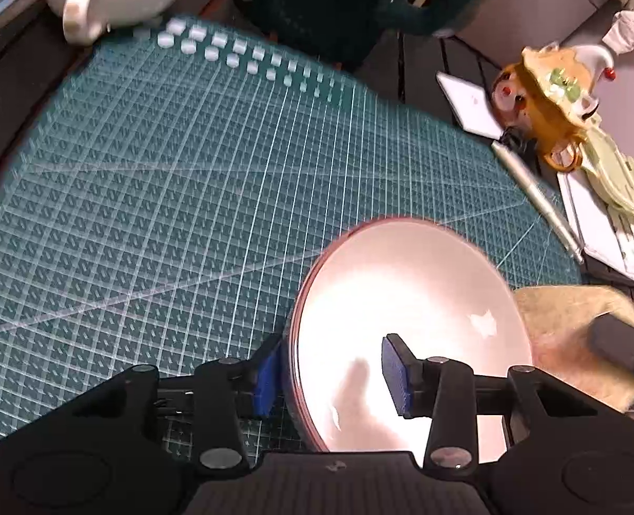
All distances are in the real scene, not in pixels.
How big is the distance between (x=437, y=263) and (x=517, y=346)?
0.172 ft

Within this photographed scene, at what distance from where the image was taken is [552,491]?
4.7 cm

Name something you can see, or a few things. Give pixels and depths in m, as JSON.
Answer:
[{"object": "dark counter", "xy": [421, 59], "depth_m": 0.358}, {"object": "green gridded cutting mat", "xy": [179, 180], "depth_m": 0.195}]

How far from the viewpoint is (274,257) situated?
0.201m

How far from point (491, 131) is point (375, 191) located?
184mm

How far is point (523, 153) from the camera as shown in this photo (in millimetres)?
330

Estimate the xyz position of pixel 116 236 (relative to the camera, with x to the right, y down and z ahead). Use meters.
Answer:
(-0.096, -0.010, 0.170)

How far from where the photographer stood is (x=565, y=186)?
14.96 inches

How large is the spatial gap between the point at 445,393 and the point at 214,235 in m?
0.140

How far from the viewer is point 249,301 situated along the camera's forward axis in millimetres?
186

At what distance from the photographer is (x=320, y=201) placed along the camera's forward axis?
8.92 inches

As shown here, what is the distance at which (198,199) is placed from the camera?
0.641ft

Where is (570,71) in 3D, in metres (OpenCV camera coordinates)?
(0.247, -0.184, 0.292)

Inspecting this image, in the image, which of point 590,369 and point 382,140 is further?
point 382,140

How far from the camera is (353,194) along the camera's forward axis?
239 mm

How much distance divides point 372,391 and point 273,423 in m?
0.050

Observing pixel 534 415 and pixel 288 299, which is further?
pixel 288 299

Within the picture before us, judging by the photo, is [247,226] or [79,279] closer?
[79,279]
